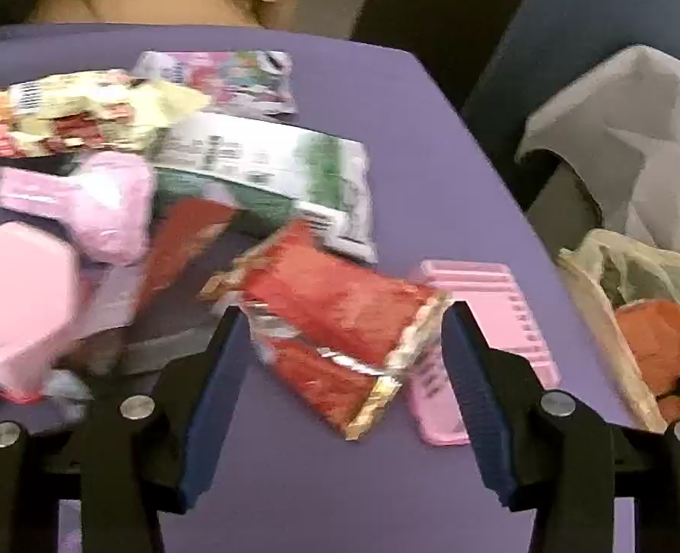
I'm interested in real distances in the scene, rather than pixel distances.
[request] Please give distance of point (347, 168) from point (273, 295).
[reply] around 3.7 in
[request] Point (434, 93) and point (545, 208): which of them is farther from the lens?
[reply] point (545, 208)
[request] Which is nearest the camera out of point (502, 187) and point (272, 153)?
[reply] point (272, 153)
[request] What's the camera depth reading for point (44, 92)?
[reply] around 7.5 in
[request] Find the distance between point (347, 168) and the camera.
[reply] around 9.3 in
